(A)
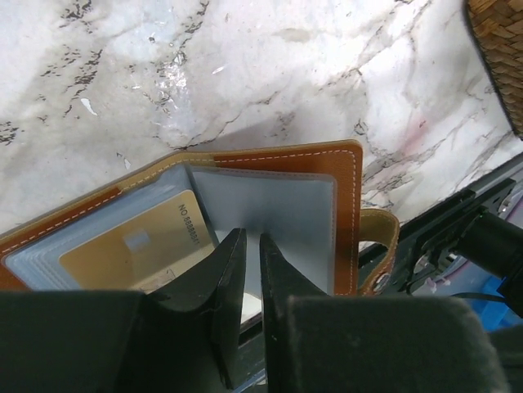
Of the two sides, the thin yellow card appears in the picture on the left.
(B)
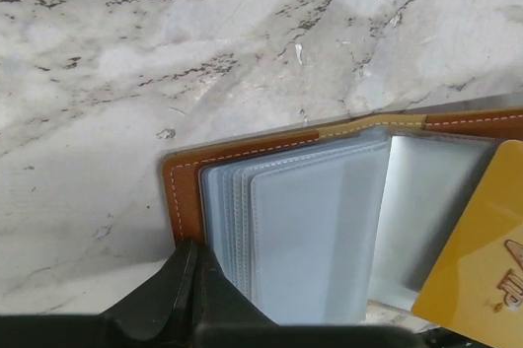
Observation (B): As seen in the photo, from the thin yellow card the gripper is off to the left.
